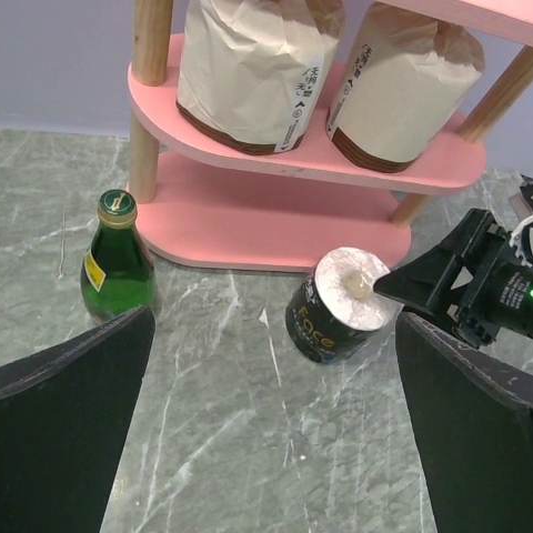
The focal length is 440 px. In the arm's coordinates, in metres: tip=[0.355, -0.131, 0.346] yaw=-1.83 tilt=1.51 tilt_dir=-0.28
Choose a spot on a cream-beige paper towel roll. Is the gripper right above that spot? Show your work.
Cream-beige paper towel roll: at (258, 56)
Where the gripper would land: (171, 481)
Gap right in the image ≈ -0.010 m (measured in the arm's xy plane; from this camera angle, the point appears right of the landing spot)
Gap up in the image ≈ 0.220 m
Image right, in the arm's axes = (cos(yaw), sin(yaw)) = (cos(-1.83), sin(-1.83)) = (-0.256, -0.967)
Image up, in the arm's axes = (-sin(yaw), cos(yaw)) = (0.967, -0.256)
Move = gap right × image right + gap up × image up = -0.010 × (-0.256, -0.967) + 0.220 × (0.967, -0.256) = (0.215, -0.047) m
Target = tip + move = (0.355, -0.131) + (0.215, -0.047) = (0.570, -0.178) m
Length of the move = √(0.215² + (-0.047)²) = 0.220 m
Lined up (within 0.02 m)? 0.220 ≥ 0.02, so no
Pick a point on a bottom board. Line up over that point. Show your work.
Bottom board: at (213, 217)
Where the gripper would land: (171, 481)
Gap right in the image ≈ -0.001 m
Gap up in the image ≈ 0.297 m
Image right, in the arm's axes = (cos(yaw), sin(yaw)) = (cos(-1.83), sin(-1.83)) = (-0.256, -0.967)
Image up, in the arm's axes = (-sin(yaw), cos(yaw)) = (0.967, -0.256)
Move = gap right × image right + gap up × image up = -0.001 × (-0.256, -0.967) + 0.297 × (0.967, -0.256) = (0.287, -0.075) m
Target = tip + move = (0.355, -0.131) + (0.287, -0.075) = (0.642, -0.206) m
Length of the move = √(0.287² + (-0.075)²) = 0.297 m
Lined up already (within 0.02 m)? 0.297 ≥ 0.02, so no
